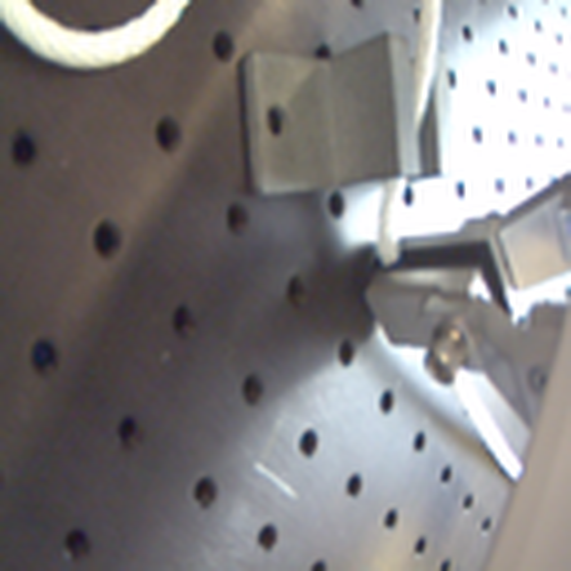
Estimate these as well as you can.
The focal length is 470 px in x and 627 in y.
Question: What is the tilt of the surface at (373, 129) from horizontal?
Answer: ~89°

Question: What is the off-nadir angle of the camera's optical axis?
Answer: ~36°

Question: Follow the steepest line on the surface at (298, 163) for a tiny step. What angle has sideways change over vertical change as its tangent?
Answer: ~90°

